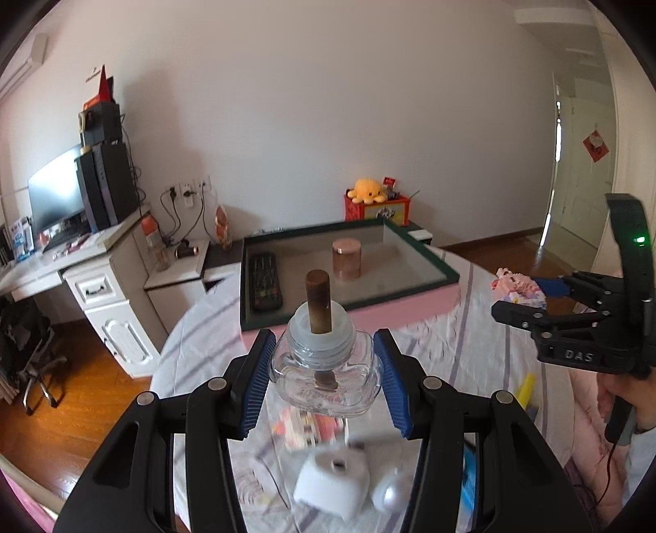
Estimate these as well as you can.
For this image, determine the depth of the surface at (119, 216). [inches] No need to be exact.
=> The camera is 33 in from the surface at (119, 216).
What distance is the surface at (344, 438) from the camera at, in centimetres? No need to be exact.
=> It's 18 cm away.
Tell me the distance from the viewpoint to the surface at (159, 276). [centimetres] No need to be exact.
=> I'd say 101 cm.
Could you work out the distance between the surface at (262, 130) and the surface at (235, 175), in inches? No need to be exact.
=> They're about 11 in apart.
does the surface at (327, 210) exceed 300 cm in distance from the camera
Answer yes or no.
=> no
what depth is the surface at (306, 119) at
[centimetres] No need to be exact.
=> It's roughly 116 cm from the lens.
